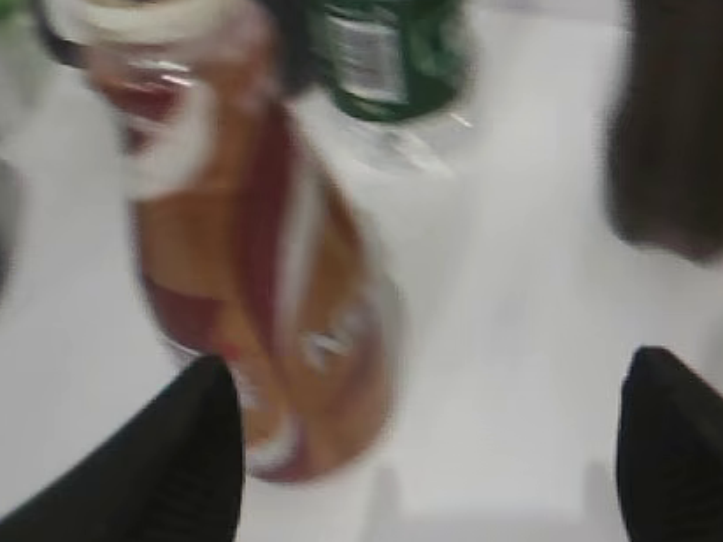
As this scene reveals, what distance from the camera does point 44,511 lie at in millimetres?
82

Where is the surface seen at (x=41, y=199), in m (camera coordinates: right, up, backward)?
(-0.134, 0.031, -0.378)

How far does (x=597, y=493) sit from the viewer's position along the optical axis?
0.800 ft

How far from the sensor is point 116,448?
95mm

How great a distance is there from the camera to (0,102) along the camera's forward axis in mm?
391

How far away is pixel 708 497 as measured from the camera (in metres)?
0.089

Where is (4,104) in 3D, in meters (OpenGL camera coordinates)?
(-0.155, 0.073, -0.394)

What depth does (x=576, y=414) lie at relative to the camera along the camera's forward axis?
0.861 ft

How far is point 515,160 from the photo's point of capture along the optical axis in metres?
0.348

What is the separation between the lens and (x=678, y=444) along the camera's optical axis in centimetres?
9.7

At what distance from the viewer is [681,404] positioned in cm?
9.7

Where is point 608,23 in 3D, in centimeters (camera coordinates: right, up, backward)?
(11.6, 11.7, -39.6)
